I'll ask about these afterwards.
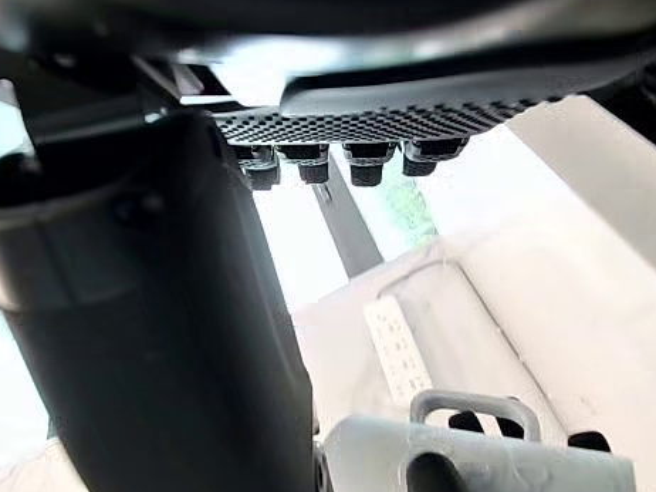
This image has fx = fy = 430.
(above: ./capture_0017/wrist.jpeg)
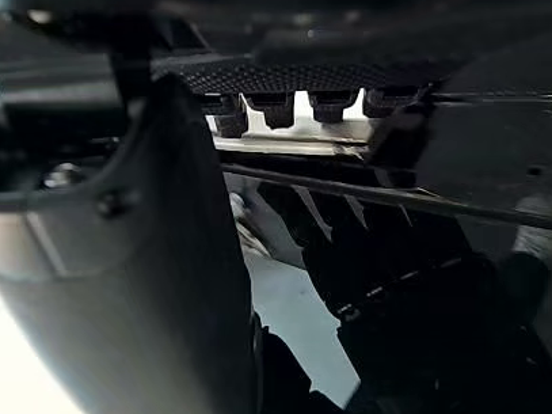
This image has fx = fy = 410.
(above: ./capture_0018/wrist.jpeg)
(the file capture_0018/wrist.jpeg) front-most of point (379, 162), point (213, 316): Point (213, 316)
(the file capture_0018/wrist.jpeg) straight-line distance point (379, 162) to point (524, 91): 3.6 centimeters
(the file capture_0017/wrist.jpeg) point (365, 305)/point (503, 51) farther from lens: Point (365, 305)
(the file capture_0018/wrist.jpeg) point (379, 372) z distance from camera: 10.9 centimeters
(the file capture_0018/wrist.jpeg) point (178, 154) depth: 5.9 centimeters
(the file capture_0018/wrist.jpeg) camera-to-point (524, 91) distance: 9.0 centimeters
